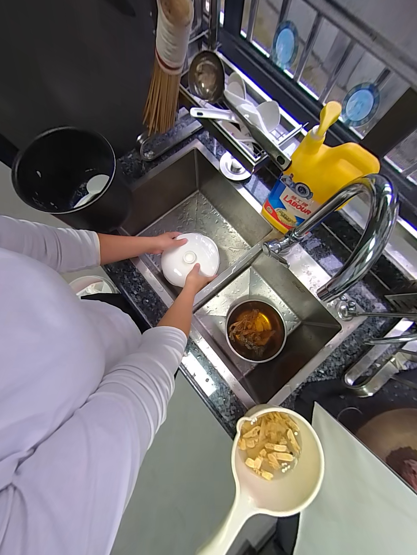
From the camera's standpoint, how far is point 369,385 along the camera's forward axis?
1.328 feet

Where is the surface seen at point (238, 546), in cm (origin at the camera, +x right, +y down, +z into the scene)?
(16.7, 151.3, 102.3)

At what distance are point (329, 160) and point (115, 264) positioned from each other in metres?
0.545

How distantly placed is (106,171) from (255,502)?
0.860 metres

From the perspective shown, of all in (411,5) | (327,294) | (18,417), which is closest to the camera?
(18,417)

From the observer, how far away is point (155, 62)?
33.6 cm

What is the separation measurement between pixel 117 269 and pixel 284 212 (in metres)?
0.477

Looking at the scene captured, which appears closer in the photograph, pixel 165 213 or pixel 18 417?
pixel 18 417

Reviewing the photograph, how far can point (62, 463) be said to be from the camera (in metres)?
0.118

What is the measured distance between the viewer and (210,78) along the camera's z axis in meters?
0.418

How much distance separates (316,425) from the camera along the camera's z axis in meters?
0.428

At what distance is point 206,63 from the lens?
0.400 m

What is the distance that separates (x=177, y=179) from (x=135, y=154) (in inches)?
6.05

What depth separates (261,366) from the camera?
0.651 m

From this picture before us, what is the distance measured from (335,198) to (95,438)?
423mm

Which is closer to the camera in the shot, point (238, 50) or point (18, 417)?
point (18, 417)

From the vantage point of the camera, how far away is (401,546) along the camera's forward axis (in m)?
0.293

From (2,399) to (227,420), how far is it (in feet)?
1.558

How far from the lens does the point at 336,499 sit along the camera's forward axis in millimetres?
365

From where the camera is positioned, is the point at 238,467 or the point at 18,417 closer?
the point at 18,417

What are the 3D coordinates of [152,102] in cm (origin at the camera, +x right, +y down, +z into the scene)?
(-13.2, -41.4, 42.9)

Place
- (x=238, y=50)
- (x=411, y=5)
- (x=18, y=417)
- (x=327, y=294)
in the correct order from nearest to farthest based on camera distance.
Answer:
1. (x=18, y=417)
2. (x=327, y=294)
3. (x=411, y=5)
4. (x=238, y=50)

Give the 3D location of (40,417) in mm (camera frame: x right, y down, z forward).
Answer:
(-116, 97, 126)
